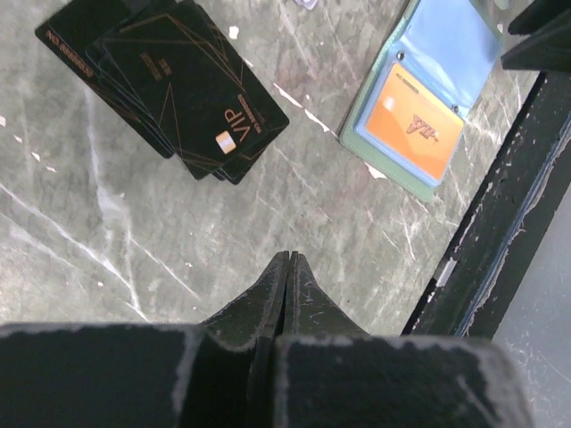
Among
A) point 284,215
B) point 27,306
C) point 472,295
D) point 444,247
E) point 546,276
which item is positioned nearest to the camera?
point 27,306

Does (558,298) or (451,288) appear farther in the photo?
(558,298)

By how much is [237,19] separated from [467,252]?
0.286m

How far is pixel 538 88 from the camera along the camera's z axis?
0.365 metres

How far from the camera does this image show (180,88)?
21.6 centimetres

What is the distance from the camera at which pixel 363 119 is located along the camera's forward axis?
26.9cm

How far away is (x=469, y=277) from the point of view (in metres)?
0.368

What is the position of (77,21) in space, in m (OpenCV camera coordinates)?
(-0.102, -0.095, 0.195)

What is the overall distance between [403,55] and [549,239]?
0.290 metres

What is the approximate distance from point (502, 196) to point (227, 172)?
0.927 ft

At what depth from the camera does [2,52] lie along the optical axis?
0.186m

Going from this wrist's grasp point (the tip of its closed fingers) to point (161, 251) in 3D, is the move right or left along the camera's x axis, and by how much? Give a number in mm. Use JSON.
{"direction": "left", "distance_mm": 76}

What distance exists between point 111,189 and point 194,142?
0.052m

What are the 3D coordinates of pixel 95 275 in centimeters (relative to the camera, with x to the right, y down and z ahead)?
(-10.7, 3.4, 22.1)

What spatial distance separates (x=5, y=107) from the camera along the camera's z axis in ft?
0.625

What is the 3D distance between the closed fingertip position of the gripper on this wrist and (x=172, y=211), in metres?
0.111

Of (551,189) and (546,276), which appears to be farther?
(546,276)

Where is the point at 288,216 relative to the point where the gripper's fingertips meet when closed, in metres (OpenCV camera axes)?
(0.000, -0.017, 0.119)

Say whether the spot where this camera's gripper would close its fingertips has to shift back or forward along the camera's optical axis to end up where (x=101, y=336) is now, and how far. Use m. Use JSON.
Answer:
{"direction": "back", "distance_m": 0.115}

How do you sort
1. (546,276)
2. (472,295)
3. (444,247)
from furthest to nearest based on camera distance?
(546,276)
(472,295)
(444,247)

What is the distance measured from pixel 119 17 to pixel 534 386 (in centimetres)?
57.4

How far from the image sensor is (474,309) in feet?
1.229

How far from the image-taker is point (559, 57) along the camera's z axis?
0.868ft

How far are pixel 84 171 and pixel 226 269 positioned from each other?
0.331 ft

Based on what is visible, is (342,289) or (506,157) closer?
(342,289)

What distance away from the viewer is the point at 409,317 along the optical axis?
1.146ft

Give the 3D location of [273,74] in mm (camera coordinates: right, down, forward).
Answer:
(-7, -88, 245)
